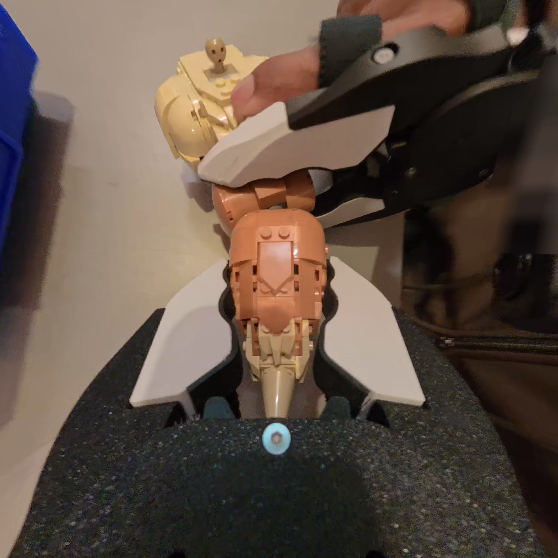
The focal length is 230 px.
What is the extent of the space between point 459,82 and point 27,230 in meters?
0.248

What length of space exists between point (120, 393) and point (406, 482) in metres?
0.069

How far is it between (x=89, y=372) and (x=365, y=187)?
0.217 metres

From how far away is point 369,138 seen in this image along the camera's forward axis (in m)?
0.101

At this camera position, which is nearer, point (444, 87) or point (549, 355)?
point (444, 87)

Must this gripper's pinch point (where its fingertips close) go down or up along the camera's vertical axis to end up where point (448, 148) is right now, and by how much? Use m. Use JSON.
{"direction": "up", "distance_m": 0.049}

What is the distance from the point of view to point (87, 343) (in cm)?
15.9

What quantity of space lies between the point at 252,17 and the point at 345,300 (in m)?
0.280

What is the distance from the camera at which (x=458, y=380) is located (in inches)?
2.57

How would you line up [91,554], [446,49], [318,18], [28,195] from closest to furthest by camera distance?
1. [91,554]
2. [446,49]
3. [28,195]
4. [318,18]

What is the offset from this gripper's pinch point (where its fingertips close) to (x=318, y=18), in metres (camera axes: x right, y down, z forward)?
(0.040, -0.248, 0.087)

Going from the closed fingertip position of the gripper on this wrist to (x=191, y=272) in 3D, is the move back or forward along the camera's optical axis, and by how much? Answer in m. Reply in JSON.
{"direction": "forward", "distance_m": 0.037}

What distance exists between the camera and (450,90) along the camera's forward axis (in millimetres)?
84

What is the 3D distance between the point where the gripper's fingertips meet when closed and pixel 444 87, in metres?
0.103

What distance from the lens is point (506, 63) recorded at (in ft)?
0.260

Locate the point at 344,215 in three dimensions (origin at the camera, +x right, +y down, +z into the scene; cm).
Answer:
(4.5, -4.3, 16.0)

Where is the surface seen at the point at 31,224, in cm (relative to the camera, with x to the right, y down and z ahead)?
(-16.8, -3.7, 15.9)

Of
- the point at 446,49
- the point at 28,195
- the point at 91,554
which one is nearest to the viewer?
the point at 91,554

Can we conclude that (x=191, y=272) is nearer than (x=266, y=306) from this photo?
No

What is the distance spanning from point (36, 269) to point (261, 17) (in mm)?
284

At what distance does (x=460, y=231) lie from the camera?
0.826 ft

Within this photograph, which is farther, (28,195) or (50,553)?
(28,195)

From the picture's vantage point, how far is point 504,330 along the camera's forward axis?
0.191 metres

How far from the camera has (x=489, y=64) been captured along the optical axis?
77 millimetres

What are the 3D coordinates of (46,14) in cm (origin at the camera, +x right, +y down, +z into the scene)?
(-17.4, -19.7, 17.5)

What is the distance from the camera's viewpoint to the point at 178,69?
132mm

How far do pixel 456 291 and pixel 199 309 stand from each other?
0.820ft
